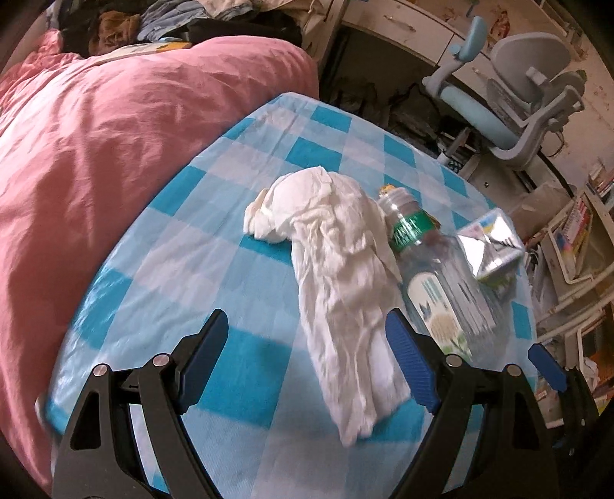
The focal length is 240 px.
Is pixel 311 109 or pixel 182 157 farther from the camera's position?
pixel 311 109

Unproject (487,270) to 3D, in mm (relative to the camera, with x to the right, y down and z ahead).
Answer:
(121, 13, 122)

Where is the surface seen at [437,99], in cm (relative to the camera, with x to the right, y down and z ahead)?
(41.4, -47.2, 54.4)

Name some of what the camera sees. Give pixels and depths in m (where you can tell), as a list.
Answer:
- blue checked tablecloth [238, 192]: 0.185 m
- clear plastic bottle [433, 269]
- crumpled white tissue [337, 276]: 0.126 m
- pink duvet [115, 134]
- crushed drink carton [491, 246]: 0.125 m

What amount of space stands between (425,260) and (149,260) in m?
0.19

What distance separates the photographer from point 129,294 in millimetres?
117

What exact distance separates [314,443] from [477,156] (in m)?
1.29

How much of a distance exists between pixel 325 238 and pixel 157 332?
113mm

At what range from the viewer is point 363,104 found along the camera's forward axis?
102.9 centimetres

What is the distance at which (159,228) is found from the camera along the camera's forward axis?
0.15m

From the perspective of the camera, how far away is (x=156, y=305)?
12.1cm

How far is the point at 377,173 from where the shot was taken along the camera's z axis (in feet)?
0.86

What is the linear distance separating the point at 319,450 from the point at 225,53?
48.6cm

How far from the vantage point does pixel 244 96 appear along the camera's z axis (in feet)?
0.86

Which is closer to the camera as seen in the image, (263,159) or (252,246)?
(252,246)

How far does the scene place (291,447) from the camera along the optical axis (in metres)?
0.10

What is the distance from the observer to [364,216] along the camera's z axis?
0.481 feet
